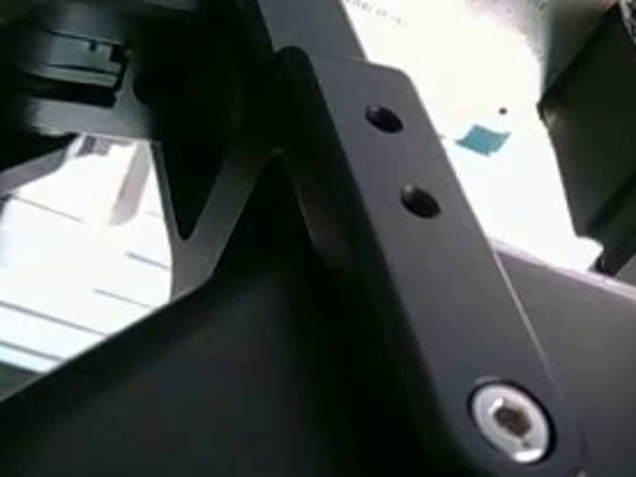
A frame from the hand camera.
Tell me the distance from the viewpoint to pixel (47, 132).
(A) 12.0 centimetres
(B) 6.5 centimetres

A

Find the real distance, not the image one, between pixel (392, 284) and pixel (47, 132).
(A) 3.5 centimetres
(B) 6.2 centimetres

B

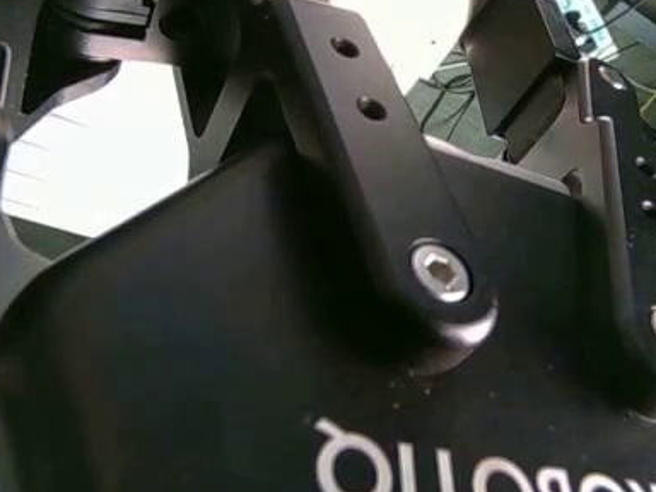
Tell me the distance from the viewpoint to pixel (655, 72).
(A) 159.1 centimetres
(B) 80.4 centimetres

A

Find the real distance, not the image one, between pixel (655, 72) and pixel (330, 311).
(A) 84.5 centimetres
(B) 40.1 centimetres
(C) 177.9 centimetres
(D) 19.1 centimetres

C

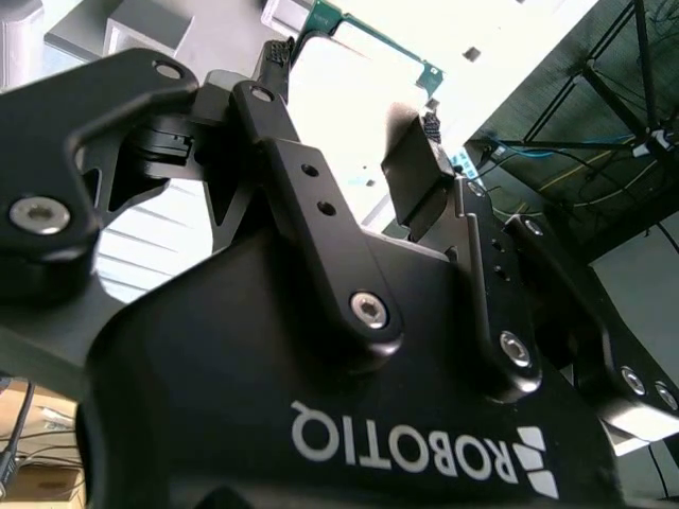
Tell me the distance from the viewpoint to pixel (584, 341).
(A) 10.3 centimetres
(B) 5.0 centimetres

A

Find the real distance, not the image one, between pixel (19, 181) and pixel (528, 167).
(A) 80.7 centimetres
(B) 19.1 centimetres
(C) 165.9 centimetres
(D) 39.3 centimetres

C

